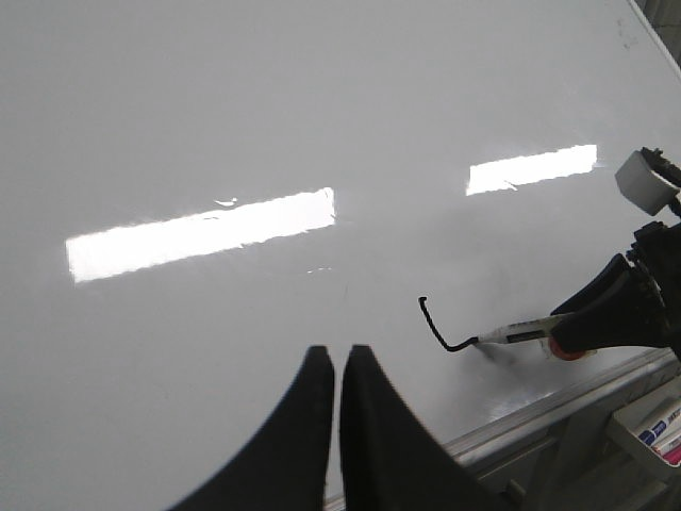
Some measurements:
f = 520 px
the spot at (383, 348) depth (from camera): 39 cm
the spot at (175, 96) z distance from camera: 40 cm
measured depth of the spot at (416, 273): 44 cm
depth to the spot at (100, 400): 30 cm
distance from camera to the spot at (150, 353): 32 cm
